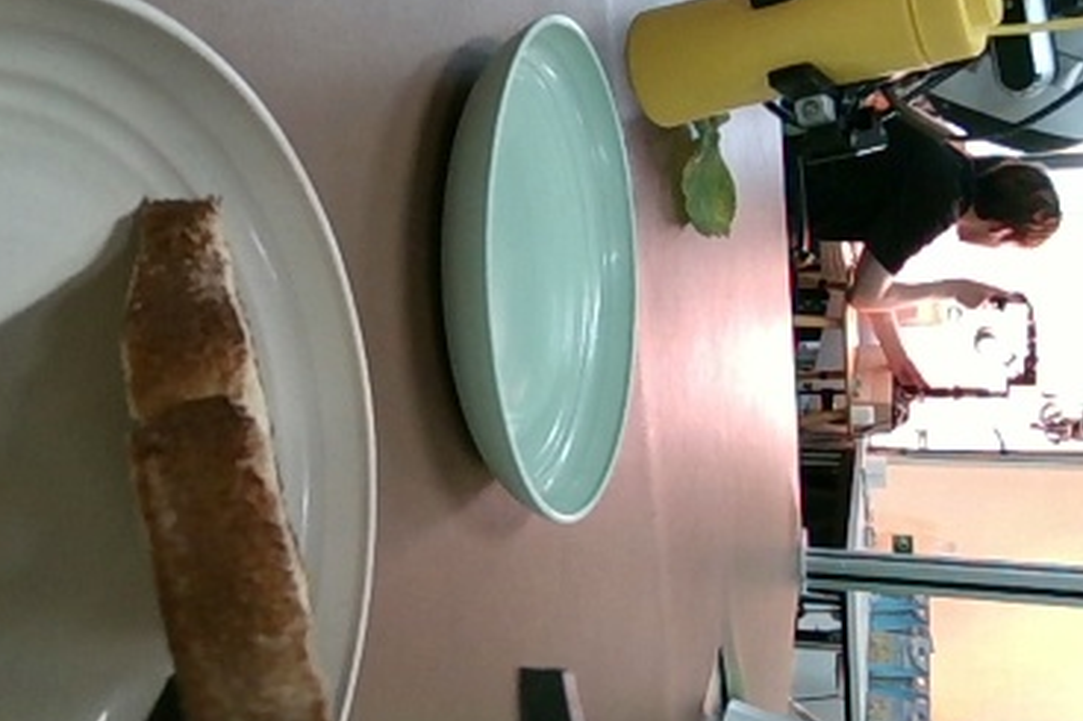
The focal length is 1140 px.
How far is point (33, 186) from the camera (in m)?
0.21
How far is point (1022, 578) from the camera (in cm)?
140.5
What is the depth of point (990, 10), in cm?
57.3
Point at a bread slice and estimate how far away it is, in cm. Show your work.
Position in the image: (231, 575)
Edges: (162, 616), (303, 585)
Span in pixels = sqrt((303 - 162)^2 + (616 - 585)^2) = 144 px
Physical span: about 1.7 cm
Depth = focal length * physical span / span in pixels = 1140 * 1.7 / 144 = 13.5 cm
